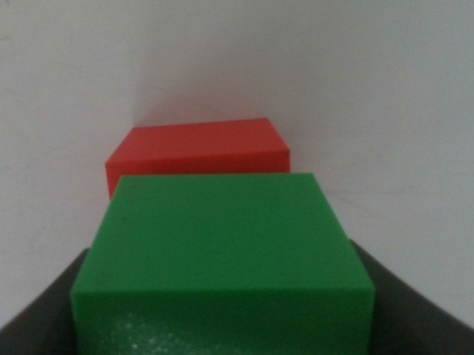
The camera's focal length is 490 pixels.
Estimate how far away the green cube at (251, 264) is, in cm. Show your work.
True size ≈ 5.4 cm
Edges: (82, 264), (362, 264)
Apparent size = 362 - 82 = 280 px
Distance from the camera = focal length * true size / apparent size = 490 * 5.4 / 280 = 9.4 cm
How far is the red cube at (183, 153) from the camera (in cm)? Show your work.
True size ≈ 5.5 cm
Edges: (105, 165), (282, 139)
Apparent size = sqrt((282 - 105)^2 + (165 - 139)^2) = 179 px
Distance from the camera = focal length * true size / apparent size = 490 * 5.5 / 179 = 15.1 cm
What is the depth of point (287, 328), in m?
0.09
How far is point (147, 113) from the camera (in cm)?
18.0
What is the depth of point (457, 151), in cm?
18.3
